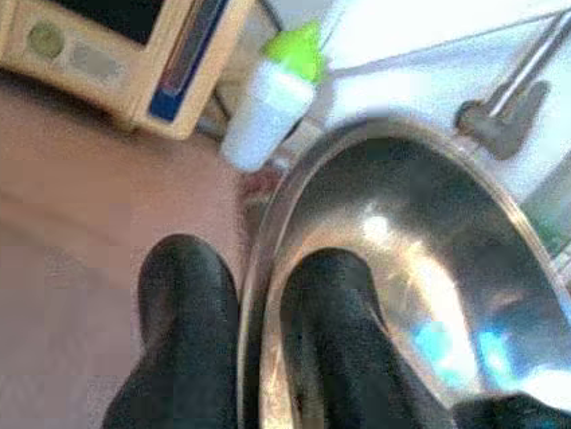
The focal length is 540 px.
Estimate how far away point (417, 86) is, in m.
0.498
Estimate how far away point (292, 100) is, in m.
0.393
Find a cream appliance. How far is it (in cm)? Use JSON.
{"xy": [96, 11], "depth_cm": 30.0}
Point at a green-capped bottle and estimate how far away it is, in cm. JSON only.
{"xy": [273, 96], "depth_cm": 38.9}
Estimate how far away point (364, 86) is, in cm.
49.5
